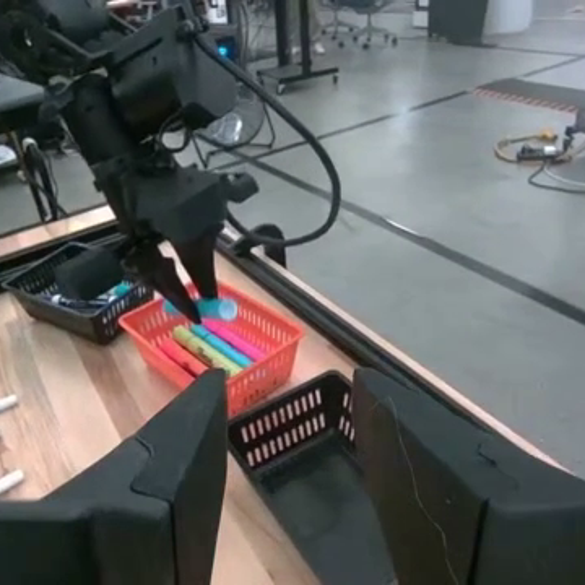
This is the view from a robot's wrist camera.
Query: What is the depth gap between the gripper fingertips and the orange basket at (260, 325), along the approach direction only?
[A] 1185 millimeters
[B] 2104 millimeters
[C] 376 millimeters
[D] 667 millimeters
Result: C
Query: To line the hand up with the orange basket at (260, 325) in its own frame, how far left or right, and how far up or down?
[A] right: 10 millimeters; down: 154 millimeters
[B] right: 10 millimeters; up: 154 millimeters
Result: A
